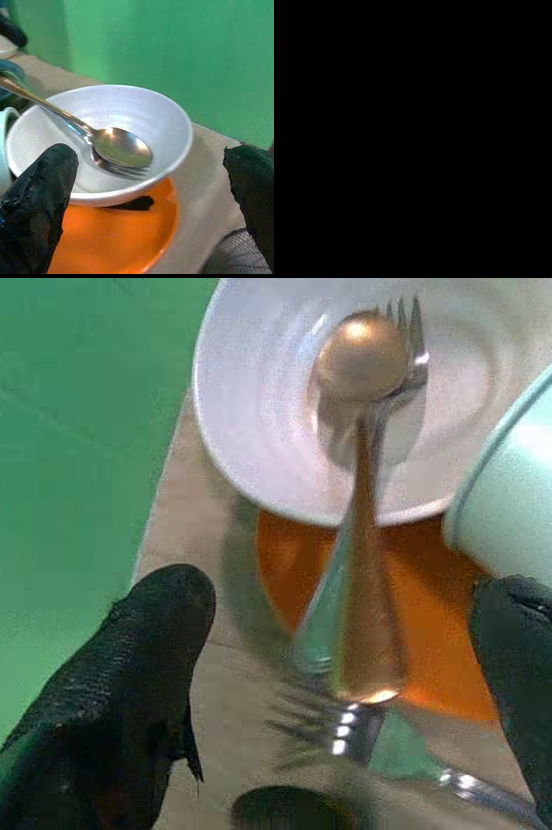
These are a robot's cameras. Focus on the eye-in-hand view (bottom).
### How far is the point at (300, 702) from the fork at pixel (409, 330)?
0.171 metres

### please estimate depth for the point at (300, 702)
0.207 metres

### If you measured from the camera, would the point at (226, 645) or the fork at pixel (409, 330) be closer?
the fork at pixel (409, 330)

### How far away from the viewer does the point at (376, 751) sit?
0.181 metres

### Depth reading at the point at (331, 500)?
0.186 metres

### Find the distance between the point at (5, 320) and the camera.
0.207 metres

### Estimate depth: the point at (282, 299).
0.207 metres

